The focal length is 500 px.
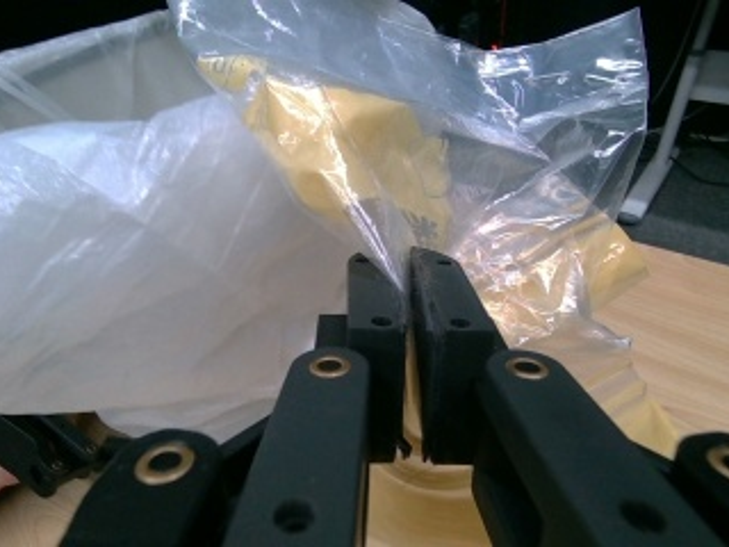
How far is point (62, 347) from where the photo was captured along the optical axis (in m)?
0.166

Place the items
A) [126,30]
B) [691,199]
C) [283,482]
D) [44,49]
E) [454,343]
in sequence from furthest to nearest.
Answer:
[691,199] > [126,30] > [44,49] > [454,343] > [283,482]

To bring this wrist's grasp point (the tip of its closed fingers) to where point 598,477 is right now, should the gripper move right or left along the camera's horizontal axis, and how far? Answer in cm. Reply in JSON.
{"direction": "right", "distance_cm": 1.7}

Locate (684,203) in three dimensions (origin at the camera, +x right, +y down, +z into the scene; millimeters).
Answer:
(959, -208, 1485)

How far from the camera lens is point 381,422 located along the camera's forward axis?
0.273 feet

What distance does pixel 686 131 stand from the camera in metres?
1.735

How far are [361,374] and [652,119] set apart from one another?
6.650 feet

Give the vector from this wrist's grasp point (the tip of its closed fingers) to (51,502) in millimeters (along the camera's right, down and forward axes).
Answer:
(-217, 147, 214)

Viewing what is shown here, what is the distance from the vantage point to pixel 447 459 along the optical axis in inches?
3.27

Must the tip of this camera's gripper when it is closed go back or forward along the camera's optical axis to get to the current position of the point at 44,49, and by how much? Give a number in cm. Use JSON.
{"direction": "forward", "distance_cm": 15.4}

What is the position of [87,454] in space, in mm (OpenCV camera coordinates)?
(-160, 105, 282)

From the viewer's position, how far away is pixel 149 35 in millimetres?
303

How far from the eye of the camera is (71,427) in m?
0.290

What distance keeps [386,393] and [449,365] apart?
0.012 meters

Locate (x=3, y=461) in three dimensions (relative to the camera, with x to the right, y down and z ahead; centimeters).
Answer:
(-20.5, 10.7, 27.6)

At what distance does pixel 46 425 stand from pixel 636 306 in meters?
0.426

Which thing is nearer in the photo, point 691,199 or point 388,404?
point 388,404

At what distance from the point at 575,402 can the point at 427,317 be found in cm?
2.8

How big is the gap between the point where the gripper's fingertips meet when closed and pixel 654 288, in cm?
38.5

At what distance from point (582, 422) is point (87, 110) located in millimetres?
309

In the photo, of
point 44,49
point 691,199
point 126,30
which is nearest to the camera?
point 44,49

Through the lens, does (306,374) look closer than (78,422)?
Yes

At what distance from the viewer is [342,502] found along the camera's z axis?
50 millimetres

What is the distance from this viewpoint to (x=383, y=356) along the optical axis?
81 mm

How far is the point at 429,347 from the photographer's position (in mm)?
82

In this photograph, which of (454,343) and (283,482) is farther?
(454,343)

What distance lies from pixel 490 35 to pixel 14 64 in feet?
5.777
